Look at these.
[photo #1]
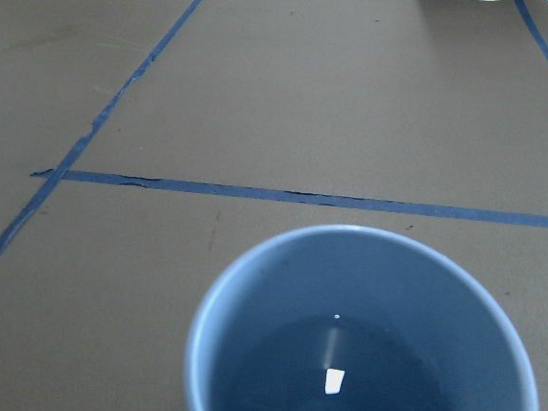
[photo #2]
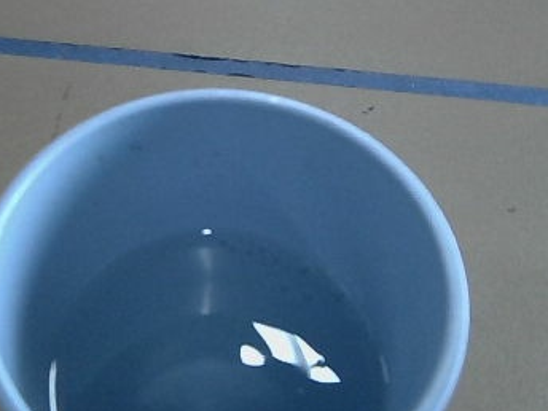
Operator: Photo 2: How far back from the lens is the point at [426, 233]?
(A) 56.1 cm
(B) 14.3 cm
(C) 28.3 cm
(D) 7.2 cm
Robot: (B)
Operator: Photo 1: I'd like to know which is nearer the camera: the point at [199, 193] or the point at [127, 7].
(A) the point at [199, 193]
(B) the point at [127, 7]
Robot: (A)
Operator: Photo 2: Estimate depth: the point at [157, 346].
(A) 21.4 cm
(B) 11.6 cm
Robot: (A)
